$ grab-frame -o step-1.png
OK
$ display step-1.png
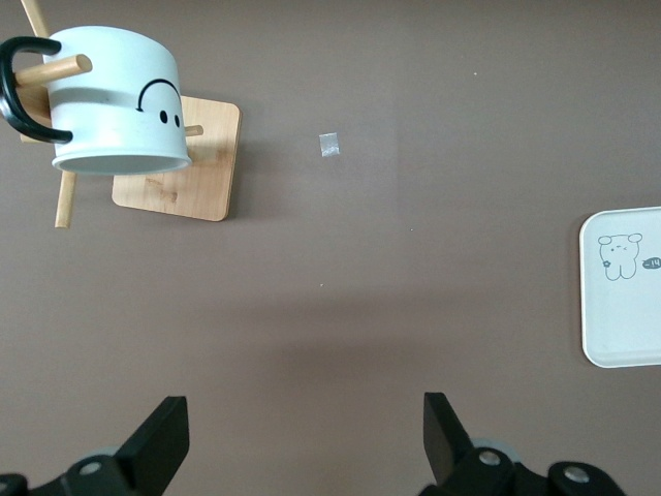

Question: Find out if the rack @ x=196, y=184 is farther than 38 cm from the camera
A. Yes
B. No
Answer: A.

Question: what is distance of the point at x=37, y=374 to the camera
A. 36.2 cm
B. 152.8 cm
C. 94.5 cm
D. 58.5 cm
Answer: D.

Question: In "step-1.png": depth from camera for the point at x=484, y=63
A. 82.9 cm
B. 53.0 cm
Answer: B.

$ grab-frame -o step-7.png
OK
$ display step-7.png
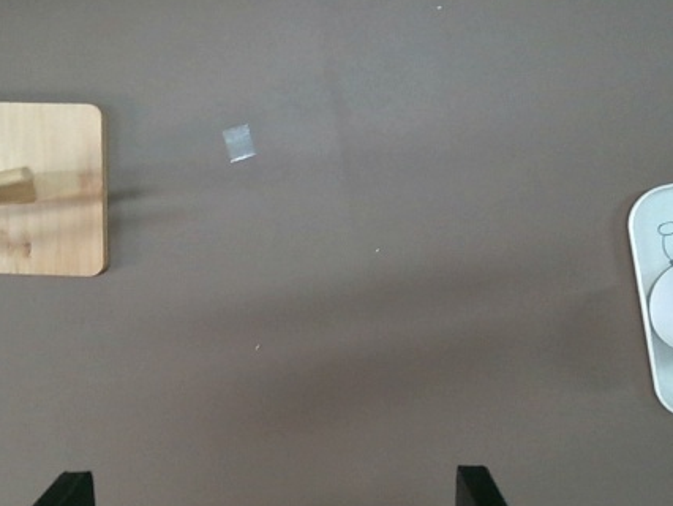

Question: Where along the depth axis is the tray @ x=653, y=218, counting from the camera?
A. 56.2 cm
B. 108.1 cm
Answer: A.

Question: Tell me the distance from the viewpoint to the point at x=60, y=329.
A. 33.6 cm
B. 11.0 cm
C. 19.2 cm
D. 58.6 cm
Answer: D.

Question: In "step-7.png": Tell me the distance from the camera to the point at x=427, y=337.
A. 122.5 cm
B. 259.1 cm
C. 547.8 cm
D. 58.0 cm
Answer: D.

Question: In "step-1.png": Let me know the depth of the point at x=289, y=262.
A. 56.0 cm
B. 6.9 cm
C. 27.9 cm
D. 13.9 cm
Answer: A.

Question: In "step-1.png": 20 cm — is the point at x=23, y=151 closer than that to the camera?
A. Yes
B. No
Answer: B.

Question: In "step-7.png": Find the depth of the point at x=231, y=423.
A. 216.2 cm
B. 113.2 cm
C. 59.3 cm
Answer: C.

